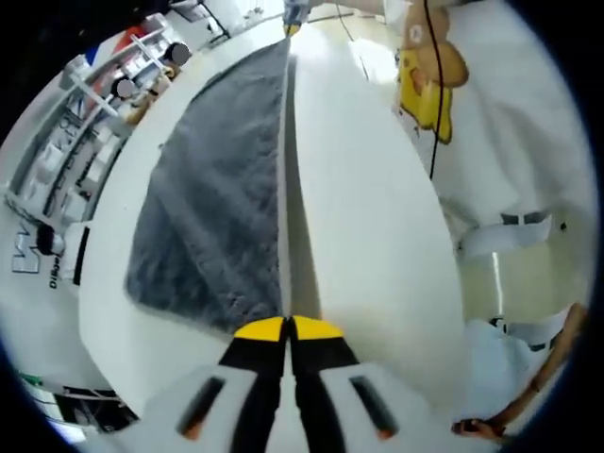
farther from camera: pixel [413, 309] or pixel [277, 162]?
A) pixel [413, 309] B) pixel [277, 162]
B
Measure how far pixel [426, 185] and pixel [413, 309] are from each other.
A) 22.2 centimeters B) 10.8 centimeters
B
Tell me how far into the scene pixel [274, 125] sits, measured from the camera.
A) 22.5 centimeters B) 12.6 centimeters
A
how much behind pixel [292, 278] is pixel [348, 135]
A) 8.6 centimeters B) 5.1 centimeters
B
